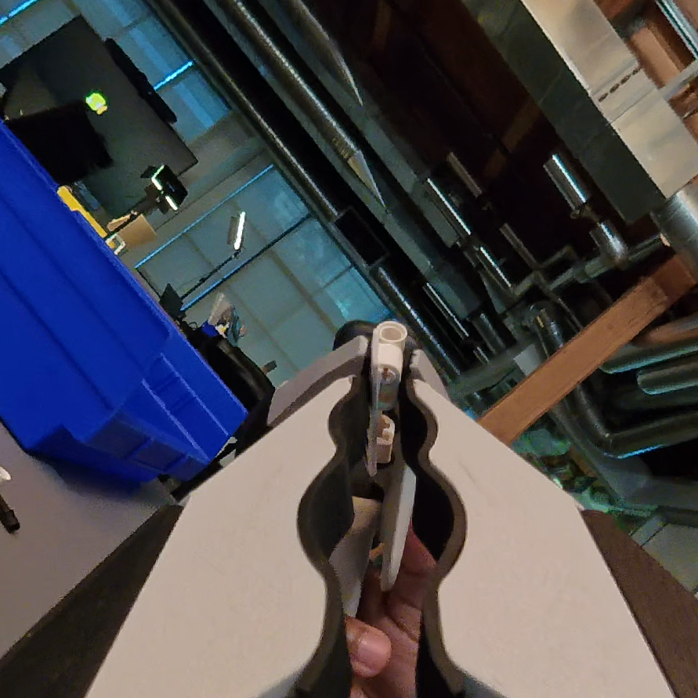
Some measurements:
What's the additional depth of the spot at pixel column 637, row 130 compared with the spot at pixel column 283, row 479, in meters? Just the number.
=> 2.54
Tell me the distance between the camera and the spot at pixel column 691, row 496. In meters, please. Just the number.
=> 3.53
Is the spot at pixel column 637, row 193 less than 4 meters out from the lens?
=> yep
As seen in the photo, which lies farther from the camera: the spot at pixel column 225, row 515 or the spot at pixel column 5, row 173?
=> spot at pixel column 5, row 173
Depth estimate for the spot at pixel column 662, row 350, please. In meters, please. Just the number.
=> 2.92
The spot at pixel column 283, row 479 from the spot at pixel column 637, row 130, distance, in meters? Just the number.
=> 2.94
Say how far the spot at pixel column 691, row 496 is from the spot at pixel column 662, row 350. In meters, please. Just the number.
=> 1.20
